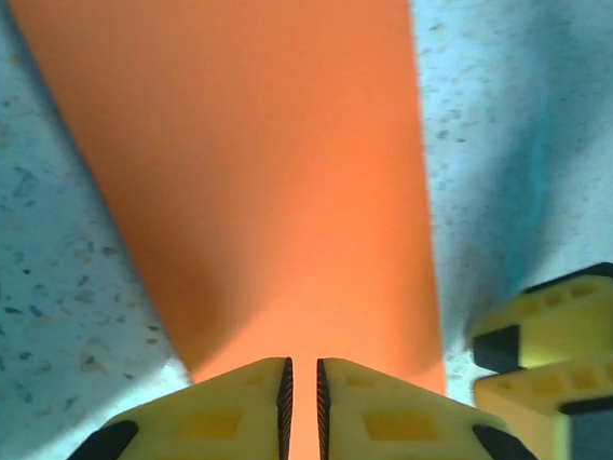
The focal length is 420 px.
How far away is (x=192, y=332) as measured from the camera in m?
0.100

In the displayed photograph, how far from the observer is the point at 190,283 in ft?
0.318

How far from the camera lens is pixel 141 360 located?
0.094 m

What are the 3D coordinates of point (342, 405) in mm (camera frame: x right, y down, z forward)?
(6, 28, 68)

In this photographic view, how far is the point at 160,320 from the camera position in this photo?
0.094 metres

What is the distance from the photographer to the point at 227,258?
3.99 inches

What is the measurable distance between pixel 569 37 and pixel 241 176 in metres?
0.176

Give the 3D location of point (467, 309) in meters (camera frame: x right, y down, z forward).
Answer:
(0.072, 0.036, 0.189)

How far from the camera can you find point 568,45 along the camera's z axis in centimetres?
18.8

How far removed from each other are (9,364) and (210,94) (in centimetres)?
6.5

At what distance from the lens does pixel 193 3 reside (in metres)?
0.081

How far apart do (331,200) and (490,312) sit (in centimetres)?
12.9

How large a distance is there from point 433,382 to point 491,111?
11.6 centimetres

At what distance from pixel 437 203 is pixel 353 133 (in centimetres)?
5.2

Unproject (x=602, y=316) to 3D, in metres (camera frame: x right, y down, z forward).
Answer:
(0.120, 0.035, 0.171)

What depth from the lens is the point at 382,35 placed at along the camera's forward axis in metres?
0.115

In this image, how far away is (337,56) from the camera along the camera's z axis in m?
0.107

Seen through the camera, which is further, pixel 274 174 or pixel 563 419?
pixel 563 419

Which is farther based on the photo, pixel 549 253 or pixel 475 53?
pixel 549 253

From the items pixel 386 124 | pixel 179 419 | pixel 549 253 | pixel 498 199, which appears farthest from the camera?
pixel 549 253

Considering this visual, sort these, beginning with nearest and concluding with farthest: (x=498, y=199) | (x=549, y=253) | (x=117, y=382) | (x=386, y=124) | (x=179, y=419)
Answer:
(x=179, y=419) < (x=117, y=382) < (x=386, y=124) < (x=498, y=199) < (x=549, y=253)

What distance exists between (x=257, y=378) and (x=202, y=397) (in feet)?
0.037

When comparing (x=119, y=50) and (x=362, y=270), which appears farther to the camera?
(x=362, y=270)
